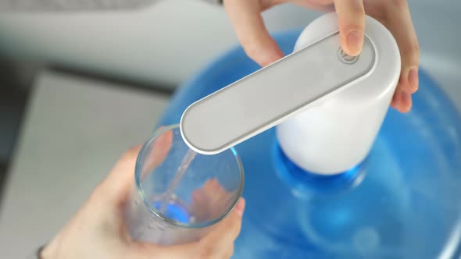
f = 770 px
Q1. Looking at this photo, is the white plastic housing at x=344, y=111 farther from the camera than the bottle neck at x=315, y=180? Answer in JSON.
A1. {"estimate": false}

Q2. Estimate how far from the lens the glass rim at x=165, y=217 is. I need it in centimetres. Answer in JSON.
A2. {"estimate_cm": 50.6}

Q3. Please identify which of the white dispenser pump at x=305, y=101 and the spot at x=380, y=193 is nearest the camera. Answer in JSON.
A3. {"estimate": "white dispenser pump at x=305, y=101"}

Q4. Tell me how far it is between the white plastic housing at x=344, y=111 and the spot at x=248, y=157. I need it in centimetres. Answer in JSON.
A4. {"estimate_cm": 15.2}

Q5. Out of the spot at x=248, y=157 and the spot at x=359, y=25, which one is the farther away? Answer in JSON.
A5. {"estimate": "spot at x=248, y=157"}

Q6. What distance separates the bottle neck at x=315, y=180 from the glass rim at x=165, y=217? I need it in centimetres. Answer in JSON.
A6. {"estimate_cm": 15.4}

